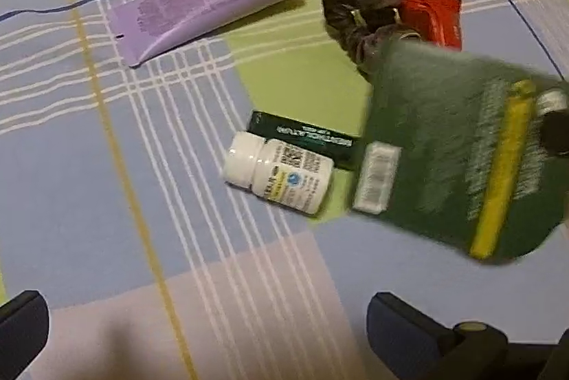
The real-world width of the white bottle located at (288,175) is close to 0.03 metres.
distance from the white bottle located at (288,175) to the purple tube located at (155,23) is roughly 0.11 metres
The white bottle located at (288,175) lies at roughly 0.22 metres from the camera.
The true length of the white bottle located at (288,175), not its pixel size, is 0.05 metres.
